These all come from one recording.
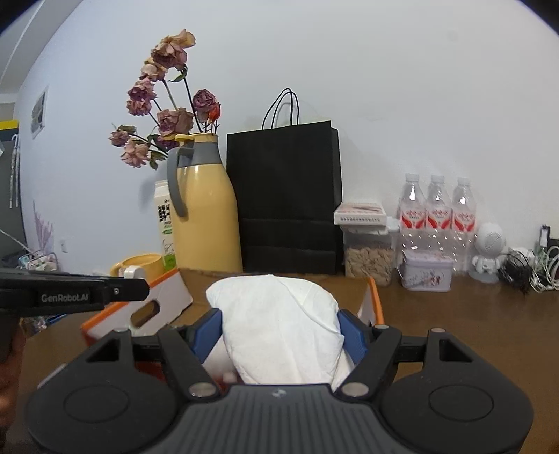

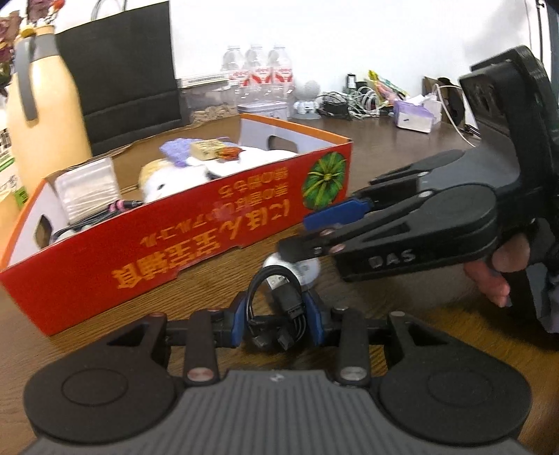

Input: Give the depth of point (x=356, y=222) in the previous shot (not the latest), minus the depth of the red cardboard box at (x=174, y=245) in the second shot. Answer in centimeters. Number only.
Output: 27.3
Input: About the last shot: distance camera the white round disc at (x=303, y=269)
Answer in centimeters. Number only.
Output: 17.9
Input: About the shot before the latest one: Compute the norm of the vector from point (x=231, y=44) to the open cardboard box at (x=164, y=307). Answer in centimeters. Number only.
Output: 71.2
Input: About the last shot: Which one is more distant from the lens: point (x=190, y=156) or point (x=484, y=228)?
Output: point (x=190, y=156)
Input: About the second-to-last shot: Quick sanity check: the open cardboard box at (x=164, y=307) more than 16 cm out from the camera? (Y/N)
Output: Y.
